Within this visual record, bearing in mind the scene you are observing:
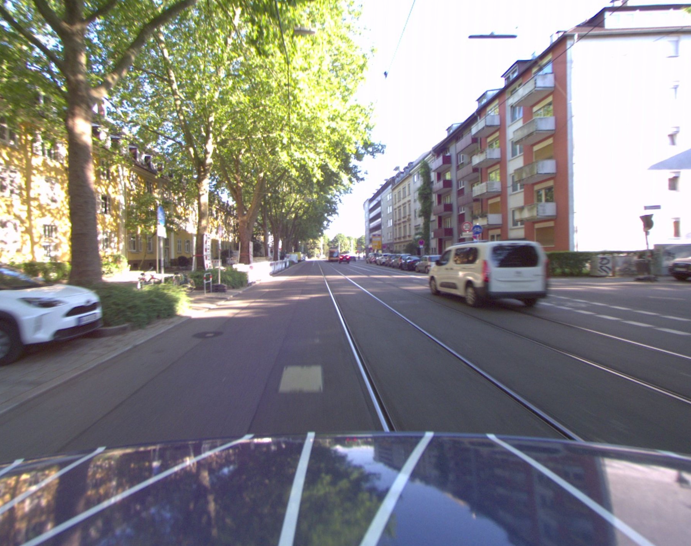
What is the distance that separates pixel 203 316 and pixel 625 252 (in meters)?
21.7

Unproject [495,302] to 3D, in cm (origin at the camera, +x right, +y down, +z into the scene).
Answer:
(347, 68, 868)

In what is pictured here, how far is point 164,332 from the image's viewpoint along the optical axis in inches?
304

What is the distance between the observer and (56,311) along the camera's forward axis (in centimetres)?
500

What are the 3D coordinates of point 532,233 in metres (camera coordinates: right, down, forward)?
(13.23, -2.90, 26.52)

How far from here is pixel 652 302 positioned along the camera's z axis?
11.8m

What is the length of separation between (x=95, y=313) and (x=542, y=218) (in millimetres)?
25053

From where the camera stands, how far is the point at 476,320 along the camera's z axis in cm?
895

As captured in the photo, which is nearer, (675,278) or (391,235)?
(675,278)

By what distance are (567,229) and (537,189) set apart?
4.13m

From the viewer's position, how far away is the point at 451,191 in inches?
1666

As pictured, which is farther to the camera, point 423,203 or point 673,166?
point 423,203

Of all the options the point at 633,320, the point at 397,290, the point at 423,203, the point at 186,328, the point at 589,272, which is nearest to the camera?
the point at 186,328

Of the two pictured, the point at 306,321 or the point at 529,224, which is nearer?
the point at 306,321

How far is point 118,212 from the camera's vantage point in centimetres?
2814

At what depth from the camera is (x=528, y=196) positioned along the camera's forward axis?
2674cm

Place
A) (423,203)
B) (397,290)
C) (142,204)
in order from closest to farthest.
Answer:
(397,290) → (142,204) → (423,203)

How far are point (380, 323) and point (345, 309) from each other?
2.11 metres

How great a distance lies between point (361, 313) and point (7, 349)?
24.2ft

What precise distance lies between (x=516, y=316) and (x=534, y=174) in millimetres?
18253

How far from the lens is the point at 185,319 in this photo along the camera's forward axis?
29.9 ft

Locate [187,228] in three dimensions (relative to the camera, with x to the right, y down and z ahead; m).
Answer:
(-21.06, -5.85, 43.97)

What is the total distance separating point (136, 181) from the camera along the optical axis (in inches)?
1223
